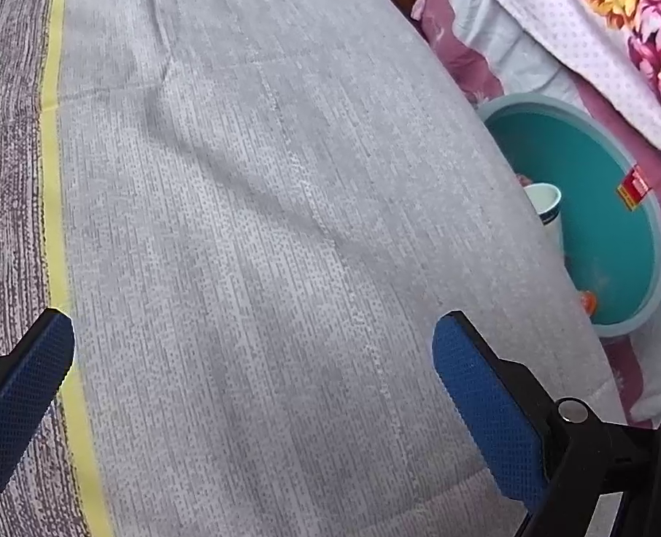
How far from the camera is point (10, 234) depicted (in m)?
0.178

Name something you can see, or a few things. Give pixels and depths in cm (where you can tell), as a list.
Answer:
- cup [544, 204]
- counter [263, 193]: 21.3 cm
- bin [599, 186]: 41.2 cm

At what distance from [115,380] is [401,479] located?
0.126m

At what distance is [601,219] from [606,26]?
0.205 m

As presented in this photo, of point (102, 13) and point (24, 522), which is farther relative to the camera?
point (102, 13)

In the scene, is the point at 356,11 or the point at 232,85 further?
the point at 356,11

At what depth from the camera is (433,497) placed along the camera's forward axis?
17.5 centimetres

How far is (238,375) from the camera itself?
18.0cm

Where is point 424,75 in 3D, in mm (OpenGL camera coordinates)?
(65, 121, -268)

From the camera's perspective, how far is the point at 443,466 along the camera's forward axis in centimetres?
18.1

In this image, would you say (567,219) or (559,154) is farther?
(567,219)

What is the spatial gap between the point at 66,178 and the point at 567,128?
0.437 metres

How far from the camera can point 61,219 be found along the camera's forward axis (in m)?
0.187

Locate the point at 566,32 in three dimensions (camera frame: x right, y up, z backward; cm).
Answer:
(29.3, 25.6, -42.3)

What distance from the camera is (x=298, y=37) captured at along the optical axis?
26.2cm

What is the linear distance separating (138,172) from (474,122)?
0.657 ft

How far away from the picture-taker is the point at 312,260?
205 mm

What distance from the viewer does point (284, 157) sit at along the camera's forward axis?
0.223 m
